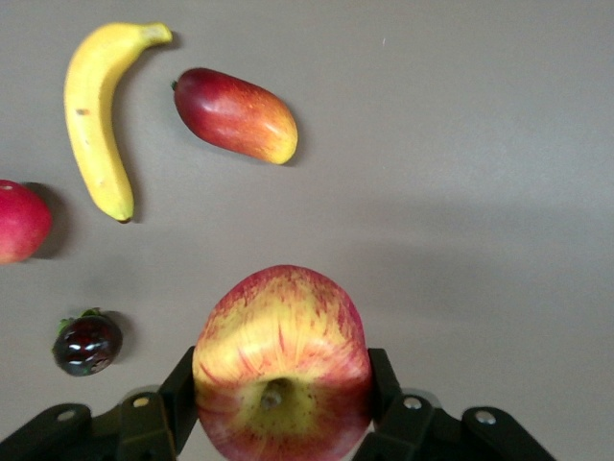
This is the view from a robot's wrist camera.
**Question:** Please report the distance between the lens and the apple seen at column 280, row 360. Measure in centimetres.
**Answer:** 12.0cm.

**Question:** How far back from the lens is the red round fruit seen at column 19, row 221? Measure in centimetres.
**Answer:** 33.8cm.

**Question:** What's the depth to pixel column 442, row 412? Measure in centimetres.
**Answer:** 11.5cm.

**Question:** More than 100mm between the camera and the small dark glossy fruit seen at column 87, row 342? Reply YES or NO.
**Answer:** YES.

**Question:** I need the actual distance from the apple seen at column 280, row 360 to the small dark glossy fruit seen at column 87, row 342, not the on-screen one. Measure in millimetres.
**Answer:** 327mm.

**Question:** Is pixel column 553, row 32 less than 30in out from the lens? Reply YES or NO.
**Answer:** YES.

